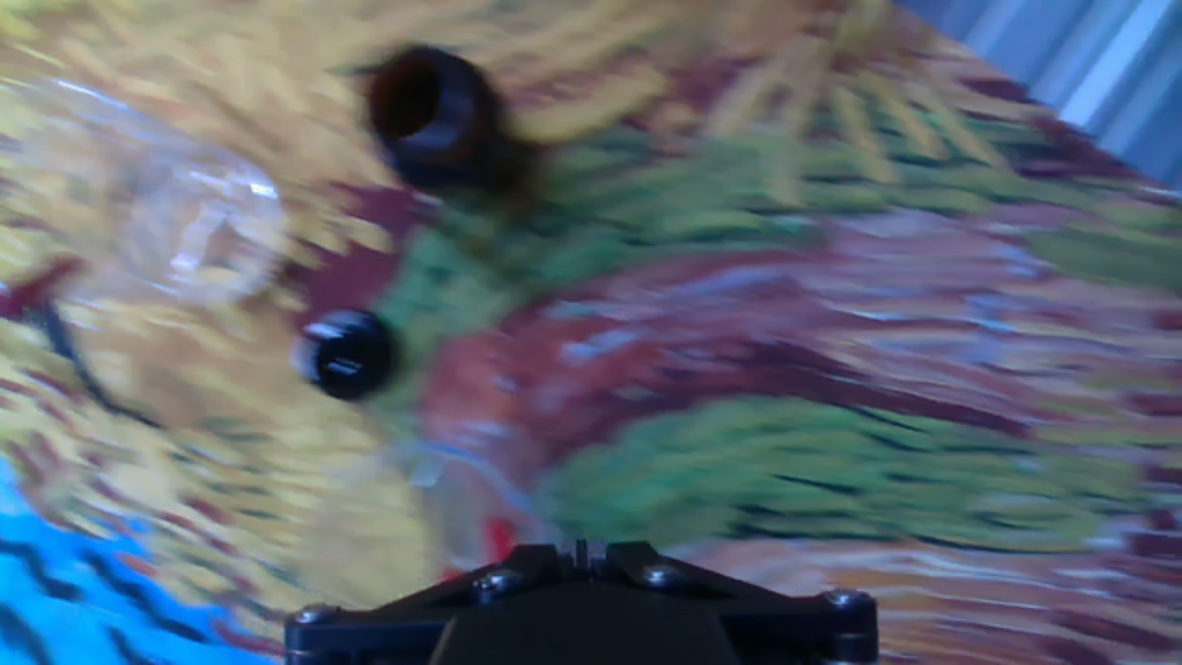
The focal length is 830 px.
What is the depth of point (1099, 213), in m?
0.379
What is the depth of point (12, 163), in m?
0.437
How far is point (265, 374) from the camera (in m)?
0.420
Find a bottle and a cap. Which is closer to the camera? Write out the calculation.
Bottle: pixel (434, 113), depth: about 31.9 cm
Cap: pixel (346, 351), depth: about 40.8 cm
Comparison: 31.9 < 40.8
Answer: bottle
